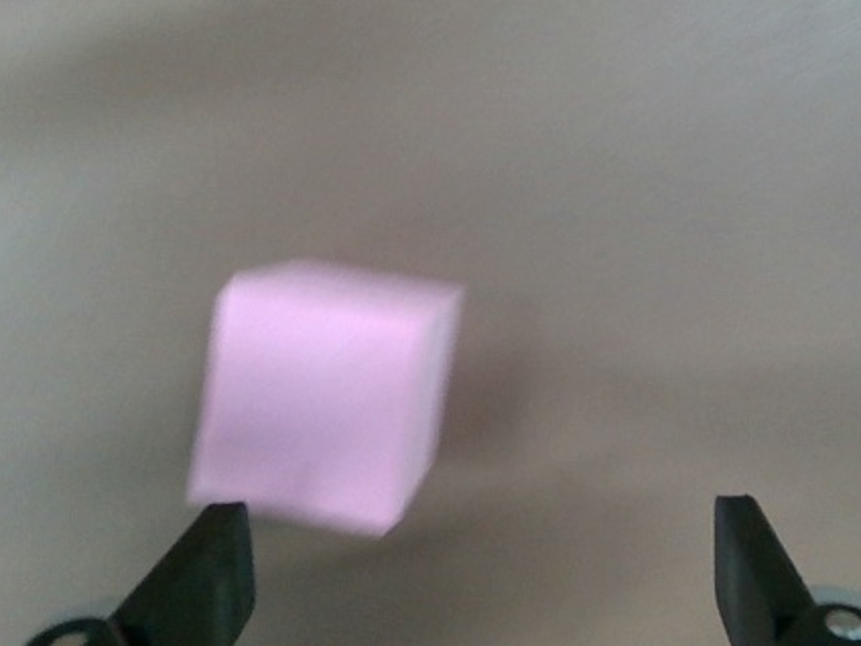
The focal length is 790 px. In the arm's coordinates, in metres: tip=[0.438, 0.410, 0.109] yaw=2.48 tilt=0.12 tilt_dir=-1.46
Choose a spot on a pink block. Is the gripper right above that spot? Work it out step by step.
Pink block: at (327, 356)
Spot straight below the gripper: (532, 384)
Gap right in the picture ≈ -0.052 m
Gap up in the picture ≈ 0.021 m
Picture right, in the arm's axes = (cos(yaw), sin(yaw)) = (cos(2.48), sin(2.48)) = (-0.789, 0.614)
Picture up, in the arm's axes = (-sin(yaw), cos(yaw)) = (-0.614, -0.789)
Move = gap right * picture right + gap up * picture up = -0.052 * (-0.789, 0.614) + 0.021 * (-0.614, -0.789) = (0.028, -0.048) m
Target = tip + move = (0.438, 0.410) + (0.028, -0.048) = (0.466, 0.362) m
Distance to move = sqrt(0.028^2 + (-0.048)^2) = 0.056 m
Lined up (within 0.02 m)? 0.056 >= 0.02, so no
